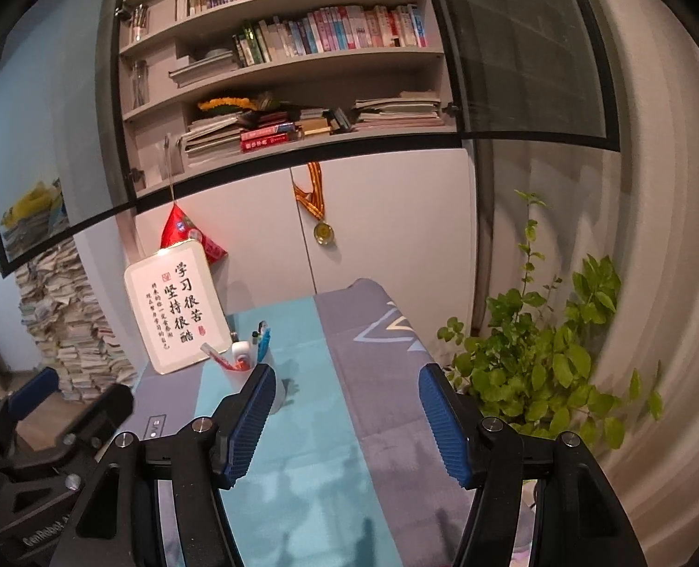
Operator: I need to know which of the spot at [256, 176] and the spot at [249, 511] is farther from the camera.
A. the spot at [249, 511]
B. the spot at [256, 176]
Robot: B.
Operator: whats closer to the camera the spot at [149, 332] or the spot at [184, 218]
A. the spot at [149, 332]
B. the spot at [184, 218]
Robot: A.
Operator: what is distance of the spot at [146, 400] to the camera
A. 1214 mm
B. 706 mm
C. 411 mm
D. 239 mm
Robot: C.
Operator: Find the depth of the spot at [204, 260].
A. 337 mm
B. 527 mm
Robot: B.
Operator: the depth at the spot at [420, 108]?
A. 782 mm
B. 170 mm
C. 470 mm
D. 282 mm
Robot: A.
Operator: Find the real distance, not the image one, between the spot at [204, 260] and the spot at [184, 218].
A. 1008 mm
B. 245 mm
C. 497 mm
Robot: B.
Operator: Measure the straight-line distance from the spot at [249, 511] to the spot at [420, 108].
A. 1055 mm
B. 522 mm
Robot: A.
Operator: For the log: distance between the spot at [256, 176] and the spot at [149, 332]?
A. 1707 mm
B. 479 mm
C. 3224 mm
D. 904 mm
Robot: B.
